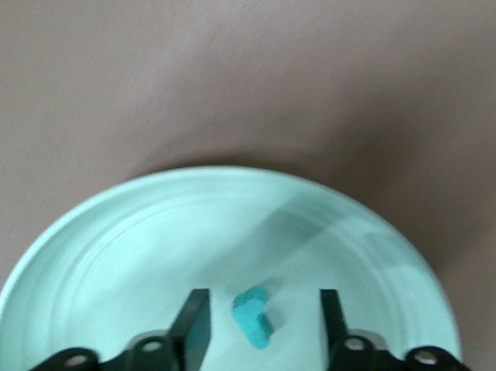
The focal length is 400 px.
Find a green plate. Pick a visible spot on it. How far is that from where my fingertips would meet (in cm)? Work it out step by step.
Where the fingertips would meet: at (263, 310), depth: about 16.4 cm
Green plate: at (108, 276), depth: about 17.4 cm
Ahead = object depth - fingertip depth = 17.4 - 16.4 = 1.0 cm
Right of the fingertips: about -6.9 cm
Down from the fingertips: about -1.1 cm
Distance = sqrt(ahead^2 + right^2 + down^2) = sqrt(1.0^2 + (-6.9)^2 + (-1.1)^2) = 7.1 cm
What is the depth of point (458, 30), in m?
0.16
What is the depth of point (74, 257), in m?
0.17
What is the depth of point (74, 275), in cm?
17.0
